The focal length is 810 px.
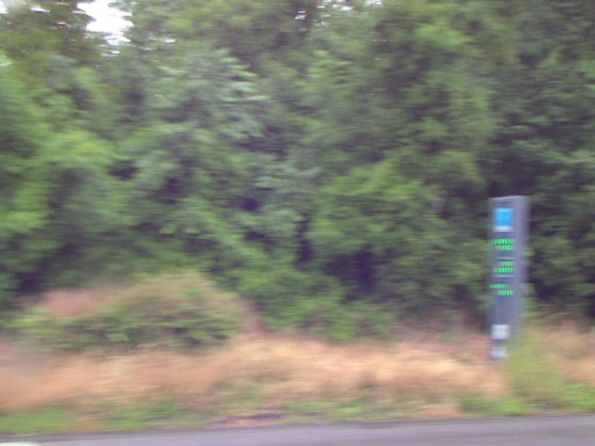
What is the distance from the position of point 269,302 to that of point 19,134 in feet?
16.9

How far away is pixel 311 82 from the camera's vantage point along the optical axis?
51.1 feet

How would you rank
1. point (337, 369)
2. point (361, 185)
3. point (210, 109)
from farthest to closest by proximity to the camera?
1. point (210, 109)
2. point (361, 185)
3. point (337, 369)

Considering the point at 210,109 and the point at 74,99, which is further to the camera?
the point at 210,109

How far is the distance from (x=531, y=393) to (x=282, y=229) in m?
6.85

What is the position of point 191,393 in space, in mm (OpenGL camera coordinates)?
(-1024, -1580, -7724)

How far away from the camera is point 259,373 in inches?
325

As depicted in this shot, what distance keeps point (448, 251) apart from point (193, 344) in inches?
316

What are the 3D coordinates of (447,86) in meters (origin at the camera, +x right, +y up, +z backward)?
(2.68, 2.36, -14.94)

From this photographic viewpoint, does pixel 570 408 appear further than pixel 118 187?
No

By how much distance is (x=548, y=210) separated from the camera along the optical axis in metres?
17.6

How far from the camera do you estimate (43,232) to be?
12437 millimetres

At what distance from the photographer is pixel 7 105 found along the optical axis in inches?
482

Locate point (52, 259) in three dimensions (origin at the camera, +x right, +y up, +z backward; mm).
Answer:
(-4129, -583, -13426)

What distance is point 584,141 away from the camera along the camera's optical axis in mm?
17911

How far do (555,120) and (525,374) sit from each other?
36.0ft

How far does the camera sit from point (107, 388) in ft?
24.2

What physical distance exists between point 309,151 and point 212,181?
2.03 meters

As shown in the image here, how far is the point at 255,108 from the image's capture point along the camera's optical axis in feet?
56.0

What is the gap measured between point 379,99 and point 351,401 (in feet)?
27.3

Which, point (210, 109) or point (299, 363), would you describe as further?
point (210, 109)

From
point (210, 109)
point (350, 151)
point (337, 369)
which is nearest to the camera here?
point (337, 369)

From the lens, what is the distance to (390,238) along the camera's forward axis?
15.0m
